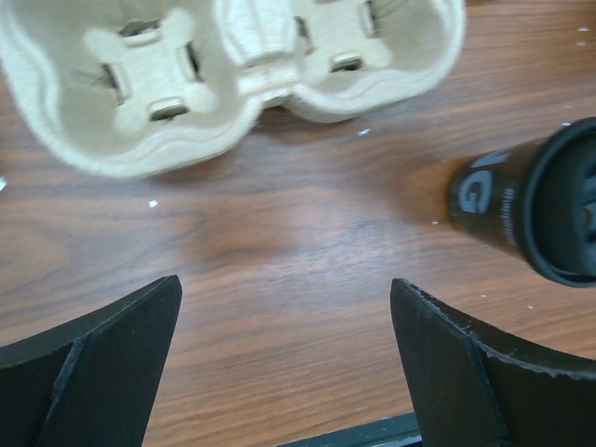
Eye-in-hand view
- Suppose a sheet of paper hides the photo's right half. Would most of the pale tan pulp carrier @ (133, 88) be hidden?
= no
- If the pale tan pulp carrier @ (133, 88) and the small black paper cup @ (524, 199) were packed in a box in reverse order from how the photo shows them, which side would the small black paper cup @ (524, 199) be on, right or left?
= left
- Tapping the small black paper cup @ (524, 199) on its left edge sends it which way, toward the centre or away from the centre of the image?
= away from the centre
